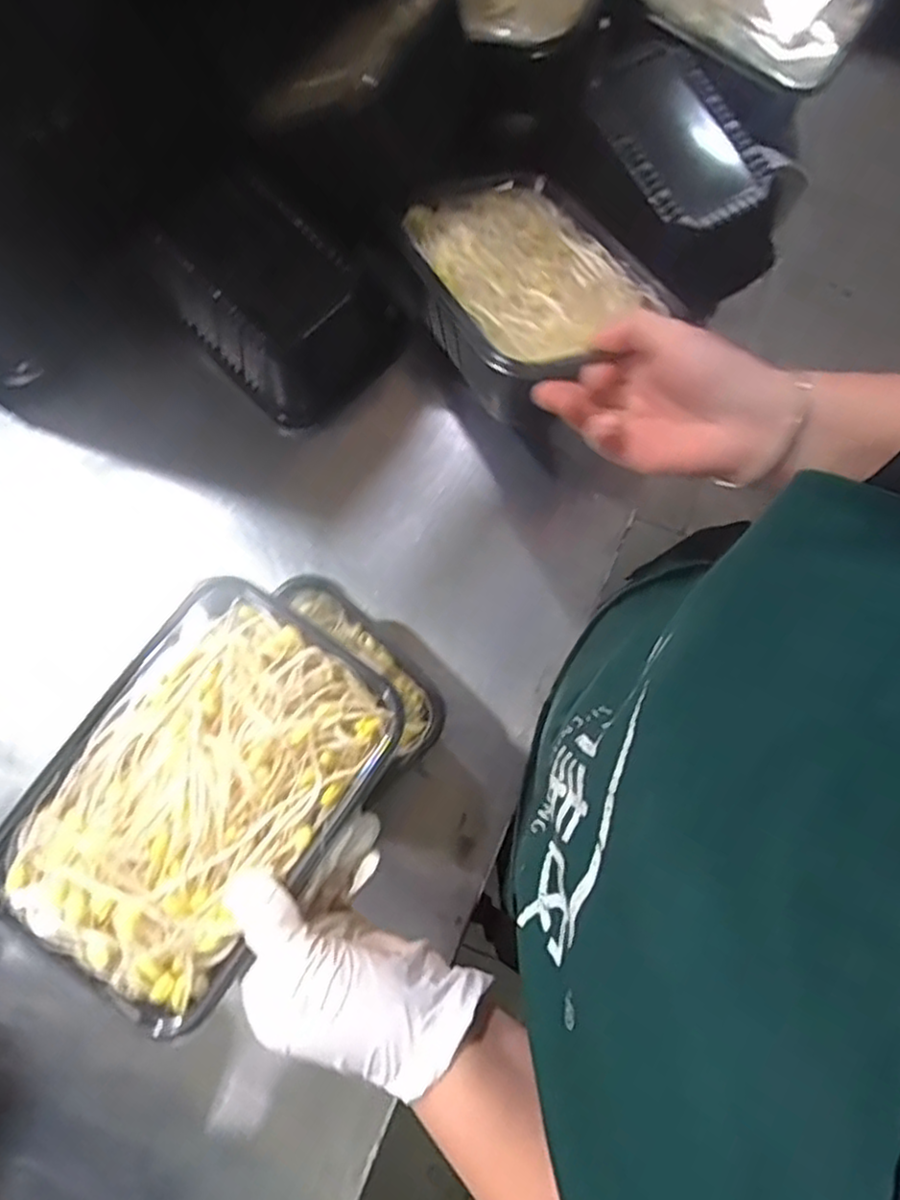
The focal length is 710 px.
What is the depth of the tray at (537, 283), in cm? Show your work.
Edge pixels: (442, 192), (575, 376)
True size ~ 14.0 cm
Size in pixels = sqrt((575 - 442)**2 + (376 - 192)**2) = 227 px
Distance = focal length * true size / size in pixels = 710 * 14.0 / 227 = 43.8 cm
